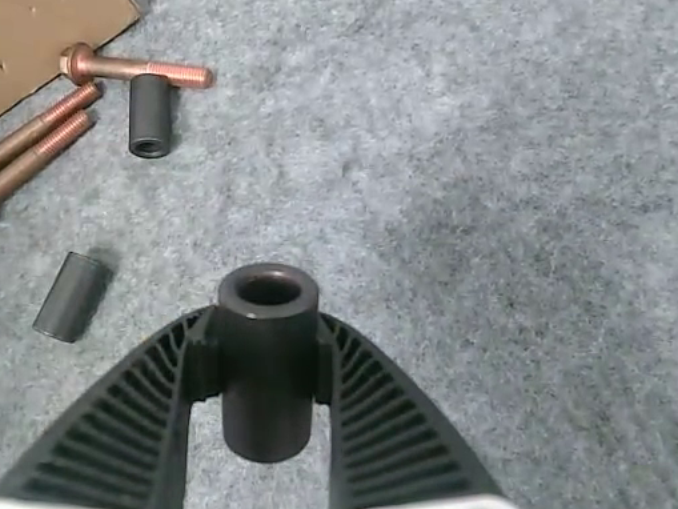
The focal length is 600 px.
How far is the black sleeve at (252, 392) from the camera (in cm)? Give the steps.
Real size ~ 4.2 cm
Edge pixels: (252, 265), (252, 461)
Size in the image = 461 - 265 = 196 px
Distance = focal length * real size / size in the image = 600 * 4.2 / 196 = 12.9 cm
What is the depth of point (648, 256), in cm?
20.2
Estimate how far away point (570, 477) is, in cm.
18.8
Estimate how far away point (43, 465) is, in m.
0.083
